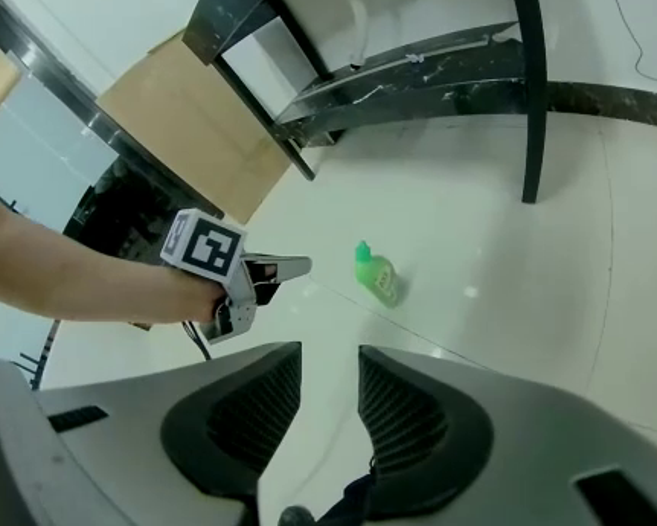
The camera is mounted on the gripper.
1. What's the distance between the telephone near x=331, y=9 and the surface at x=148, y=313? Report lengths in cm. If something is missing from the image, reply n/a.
n/a
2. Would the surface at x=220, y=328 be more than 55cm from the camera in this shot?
no
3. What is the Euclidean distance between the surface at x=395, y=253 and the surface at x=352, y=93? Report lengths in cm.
Around 49.2cm, point to point.
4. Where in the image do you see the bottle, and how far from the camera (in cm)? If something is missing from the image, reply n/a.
x=377, y=278, 48.4cm
